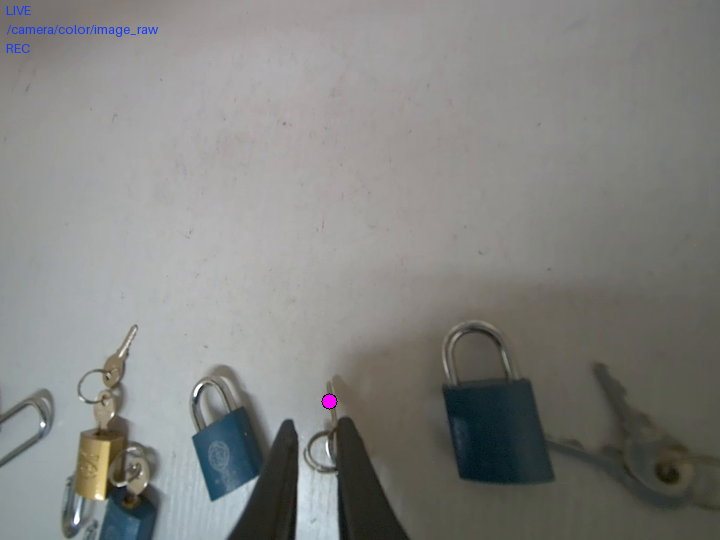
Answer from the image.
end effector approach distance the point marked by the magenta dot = 0.8 in.
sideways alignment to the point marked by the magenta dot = Right by 0.2 in.
